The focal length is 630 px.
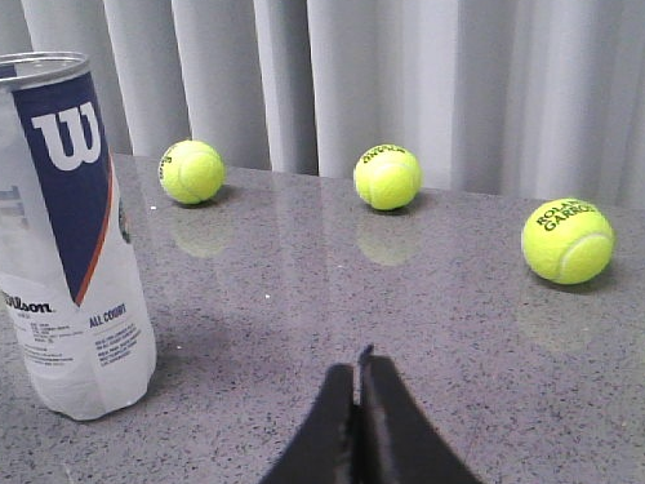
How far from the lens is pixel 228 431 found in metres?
0.380

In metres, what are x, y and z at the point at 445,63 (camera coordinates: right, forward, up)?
(0.125, 0.640, 0.181)

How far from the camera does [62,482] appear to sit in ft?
1.172

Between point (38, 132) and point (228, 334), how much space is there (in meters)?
0.212

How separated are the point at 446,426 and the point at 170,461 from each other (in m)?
0.158

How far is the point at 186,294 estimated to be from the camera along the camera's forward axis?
1.722 feet

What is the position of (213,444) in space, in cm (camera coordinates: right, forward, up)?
(-6.2, 37.2, -11.6)

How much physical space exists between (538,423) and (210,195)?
0.430 meters

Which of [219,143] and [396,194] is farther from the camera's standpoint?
[219,143]

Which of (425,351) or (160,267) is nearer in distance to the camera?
(425,351)

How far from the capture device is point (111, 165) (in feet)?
1.152

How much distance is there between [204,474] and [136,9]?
0.601 m

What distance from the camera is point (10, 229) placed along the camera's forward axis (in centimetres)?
32.6

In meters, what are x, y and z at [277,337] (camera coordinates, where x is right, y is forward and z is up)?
(-0.032, 0.461, -0.069)

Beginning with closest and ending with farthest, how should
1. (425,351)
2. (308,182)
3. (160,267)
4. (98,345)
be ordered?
1. (98,345)
2. (425,351)
3. (160,267)
4. (308,182)

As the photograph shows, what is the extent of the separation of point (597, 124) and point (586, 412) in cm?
36.2

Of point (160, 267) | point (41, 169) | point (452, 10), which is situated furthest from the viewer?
point (452, 10)

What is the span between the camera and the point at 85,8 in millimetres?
824

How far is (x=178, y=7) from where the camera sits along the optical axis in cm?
72.6

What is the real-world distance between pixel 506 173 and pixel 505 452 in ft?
1.381

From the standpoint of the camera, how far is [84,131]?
32.1 centimetres

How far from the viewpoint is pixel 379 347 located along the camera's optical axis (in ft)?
1.446

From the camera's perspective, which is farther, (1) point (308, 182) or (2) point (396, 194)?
(1) point (308, 182)
